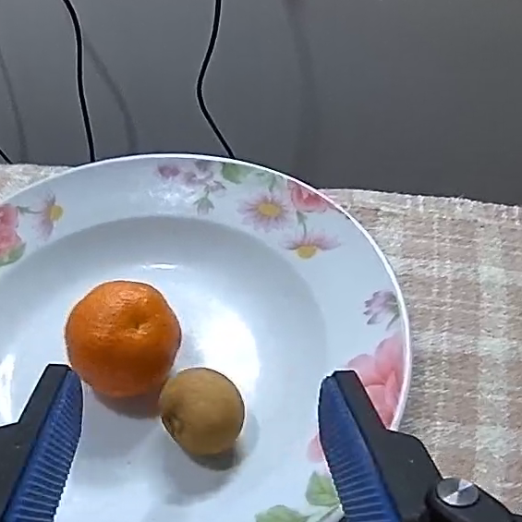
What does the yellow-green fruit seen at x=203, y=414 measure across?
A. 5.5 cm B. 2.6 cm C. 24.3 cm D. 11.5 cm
B

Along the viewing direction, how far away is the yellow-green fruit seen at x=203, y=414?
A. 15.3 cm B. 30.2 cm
A

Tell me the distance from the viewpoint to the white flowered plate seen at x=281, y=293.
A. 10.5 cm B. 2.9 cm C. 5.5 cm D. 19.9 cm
D

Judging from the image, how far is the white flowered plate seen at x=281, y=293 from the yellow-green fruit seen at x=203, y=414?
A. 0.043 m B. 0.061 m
B

